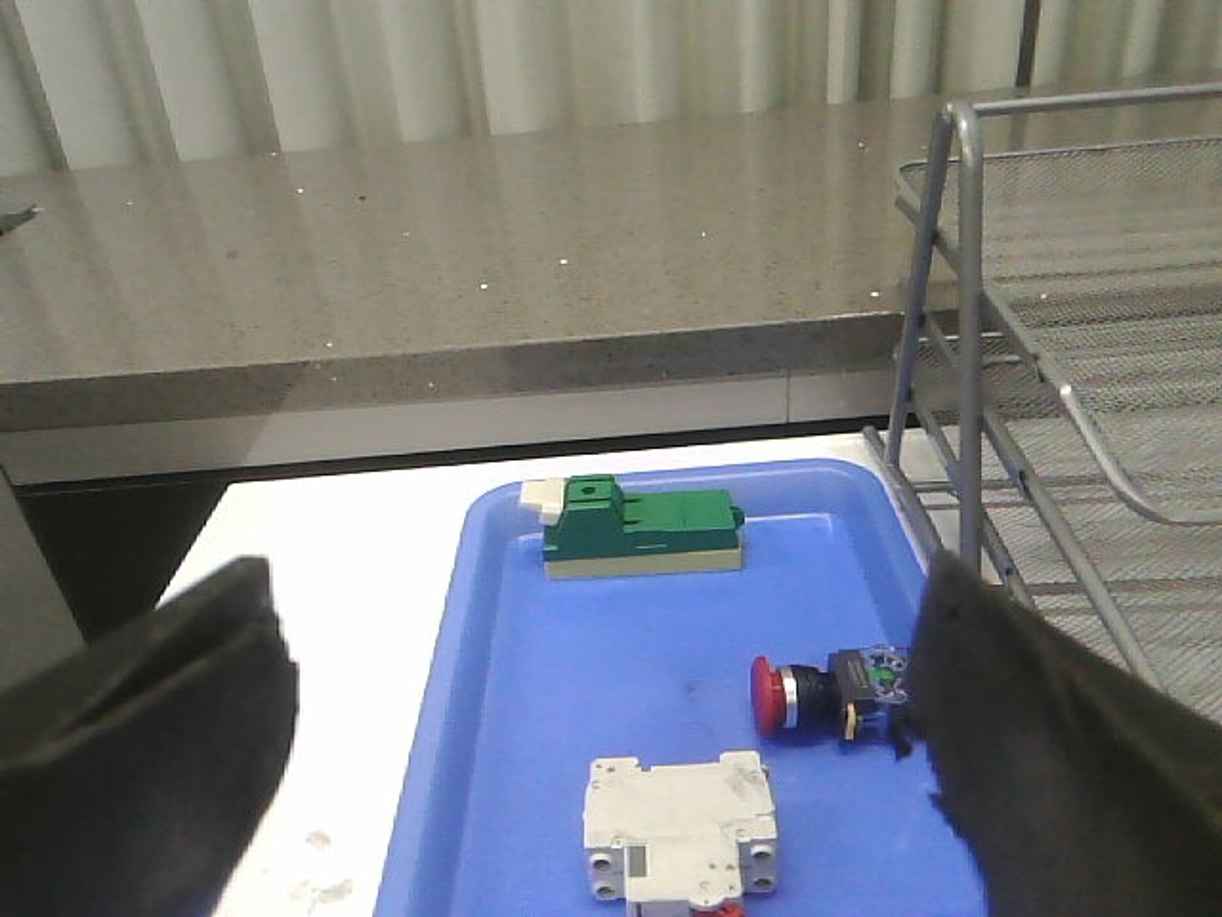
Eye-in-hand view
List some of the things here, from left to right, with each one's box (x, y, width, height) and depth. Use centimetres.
1. blue tray: [376, 460, 609, 457], 48.9 cm
2. white plastic part: [519, 478, 48, 47], 54.8 cm
3. green plastic part: [544, 476, 201, 86], 53.7 cm
4. white plastic part: [584, 751, 193, 166], 36.5 cm
5. black and red part: [750, 646, 157, 95], 42.6 cm

